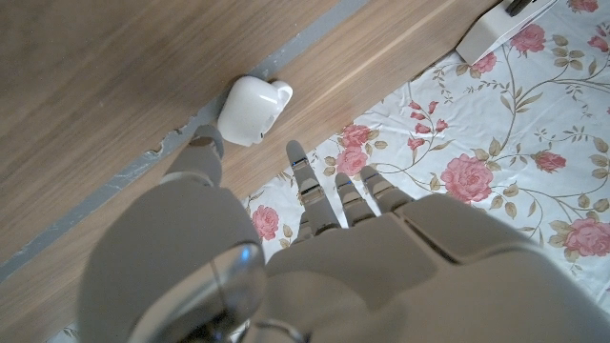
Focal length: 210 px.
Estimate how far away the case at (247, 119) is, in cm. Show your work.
Physical span ≈ 5.3 cm
Edge pixels: (236, 143), (266, 81)
Span in pixels = √((266 - 236)² + (143 - 81)²) = 69 px
Depth = focal length × physical span / span in pixels = 210 × 5.3 / 69 = 16.1 cm
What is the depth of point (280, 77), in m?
0.181
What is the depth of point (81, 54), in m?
0.092
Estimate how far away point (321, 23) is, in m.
0.157
